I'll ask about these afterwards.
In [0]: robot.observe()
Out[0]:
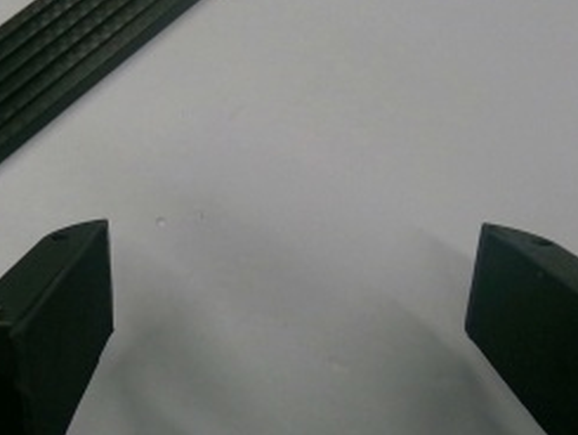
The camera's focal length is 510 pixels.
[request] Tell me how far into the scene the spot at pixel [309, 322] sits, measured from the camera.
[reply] The camera is 114 mm from the spot at pixel [309, 322].
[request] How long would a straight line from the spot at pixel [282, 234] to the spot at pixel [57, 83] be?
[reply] It comes to 77 mm.
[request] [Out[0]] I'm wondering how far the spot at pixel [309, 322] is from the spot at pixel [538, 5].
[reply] Roughly 135 mm.
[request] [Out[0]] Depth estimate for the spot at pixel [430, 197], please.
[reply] Maybe 134 mm.
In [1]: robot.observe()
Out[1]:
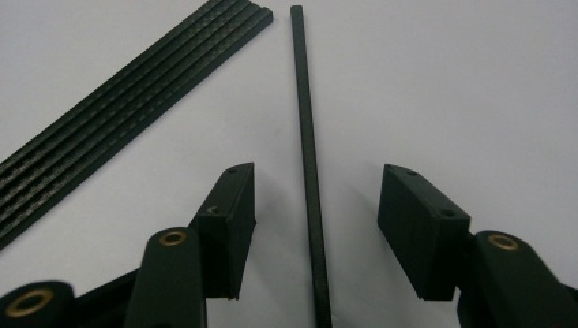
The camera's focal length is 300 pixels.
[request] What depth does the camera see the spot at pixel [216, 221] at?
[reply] Roughly 65 mm from the viewpoint.
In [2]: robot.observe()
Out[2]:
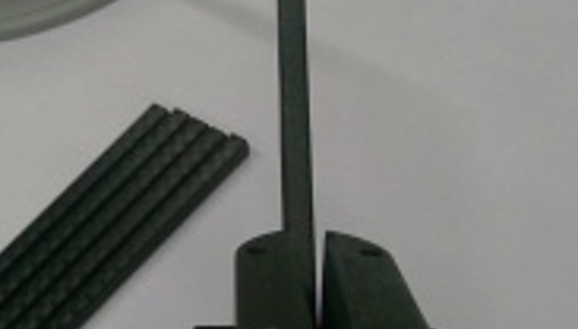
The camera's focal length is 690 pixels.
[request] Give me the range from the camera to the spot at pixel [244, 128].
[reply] I'd estimate 204 mm.
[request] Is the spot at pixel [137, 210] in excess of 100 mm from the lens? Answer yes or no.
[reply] yes
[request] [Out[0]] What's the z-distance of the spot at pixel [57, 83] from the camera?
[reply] The depth is 138 mm.
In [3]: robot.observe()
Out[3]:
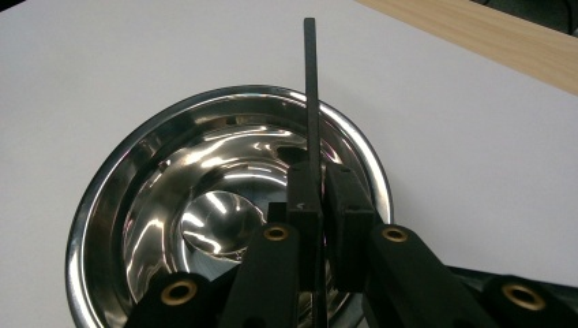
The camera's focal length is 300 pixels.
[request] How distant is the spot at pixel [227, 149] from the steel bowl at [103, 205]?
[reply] It comes to 68 mm.
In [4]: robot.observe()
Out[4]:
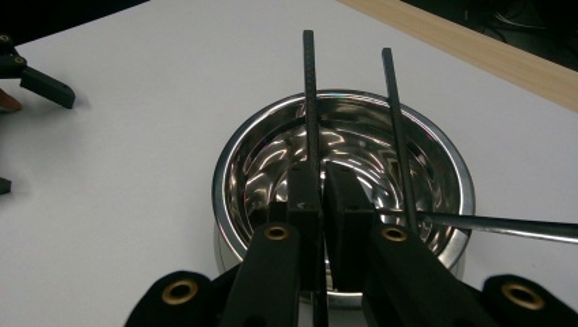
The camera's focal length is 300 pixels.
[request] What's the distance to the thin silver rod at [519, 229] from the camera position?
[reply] I'd estimate 124 mm.
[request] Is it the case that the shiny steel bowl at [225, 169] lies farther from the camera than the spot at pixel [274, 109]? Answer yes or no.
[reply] no
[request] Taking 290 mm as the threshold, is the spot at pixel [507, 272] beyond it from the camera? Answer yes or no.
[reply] no
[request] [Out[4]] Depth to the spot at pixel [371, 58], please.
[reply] Estimated at 306 mm.
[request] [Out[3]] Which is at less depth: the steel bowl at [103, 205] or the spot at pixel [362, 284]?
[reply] The spot at pixel [362, 284], by the look of it.
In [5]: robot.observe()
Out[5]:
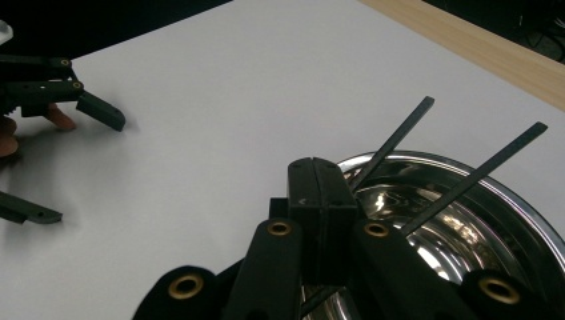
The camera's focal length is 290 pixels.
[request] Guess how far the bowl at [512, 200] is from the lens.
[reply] 151 mm.
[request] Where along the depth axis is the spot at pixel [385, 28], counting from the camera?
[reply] Roughly 341 mm from the viewpoint.
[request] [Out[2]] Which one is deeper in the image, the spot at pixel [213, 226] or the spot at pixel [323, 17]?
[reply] The spot at pixel [323, 17] sits farther back.
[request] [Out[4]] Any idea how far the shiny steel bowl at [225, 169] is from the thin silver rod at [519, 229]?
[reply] It comes to 142 mm.
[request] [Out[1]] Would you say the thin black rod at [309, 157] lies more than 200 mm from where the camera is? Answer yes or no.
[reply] no
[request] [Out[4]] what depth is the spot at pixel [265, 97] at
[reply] Approximately 280 mm.
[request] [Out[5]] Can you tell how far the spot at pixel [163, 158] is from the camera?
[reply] 254 mm.
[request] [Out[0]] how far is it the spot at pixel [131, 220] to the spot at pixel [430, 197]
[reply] Somewhere around 75 mm.
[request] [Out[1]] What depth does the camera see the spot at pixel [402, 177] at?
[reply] Roughly 83 mm from the viewpoint.
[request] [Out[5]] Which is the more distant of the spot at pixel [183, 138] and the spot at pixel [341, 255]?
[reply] The farther one is the spot at pixel [183, 138].
